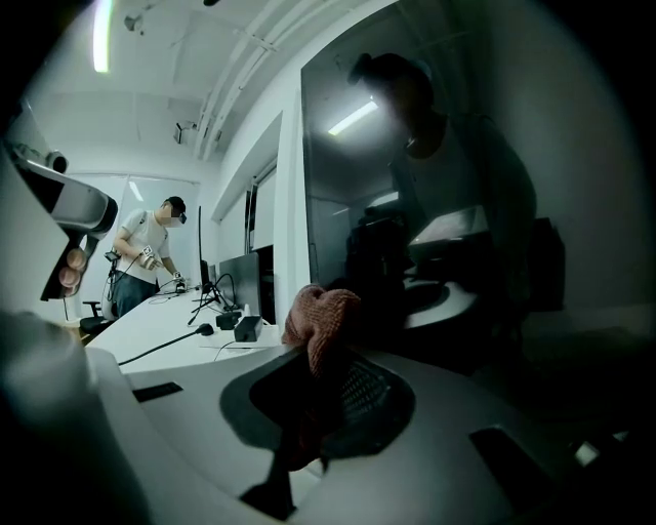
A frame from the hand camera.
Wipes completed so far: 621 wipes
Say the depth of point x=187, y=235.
approximately 1842 millimeters
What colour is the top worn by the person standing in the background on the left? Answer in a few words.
White or pale grey
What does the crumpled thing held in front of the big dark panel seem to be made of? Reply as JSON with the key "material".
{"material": "fabric"}
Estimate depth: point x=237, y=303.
approximately 688 millimeters
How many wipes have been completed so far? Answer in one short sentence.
So far, 621 wipes have been completed.
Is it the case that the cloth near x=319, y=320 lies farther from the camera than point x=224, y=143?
no
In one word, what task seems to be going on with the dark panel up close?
Wiping
